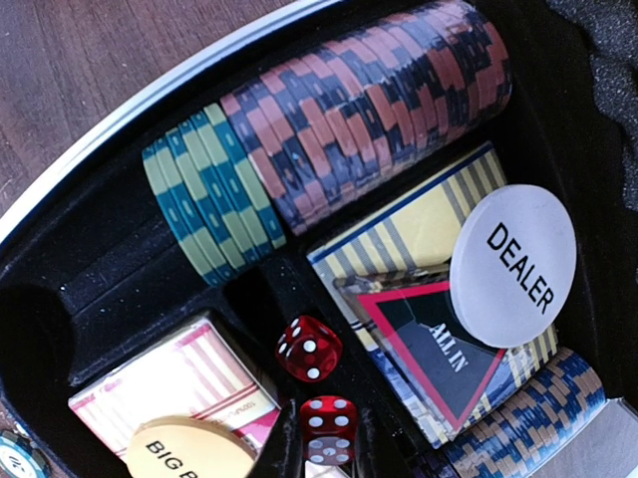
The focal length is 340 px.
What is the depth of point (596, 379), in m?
0.097
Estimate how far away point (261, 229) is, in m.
0.070
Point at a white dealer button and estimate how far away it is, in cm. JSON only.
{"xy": [512, 268], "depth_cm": 8.2}
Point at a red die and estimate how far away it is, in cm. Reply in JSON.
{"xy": [309, 349], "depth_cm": 9.6}
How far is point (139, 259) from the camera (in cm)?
9.9
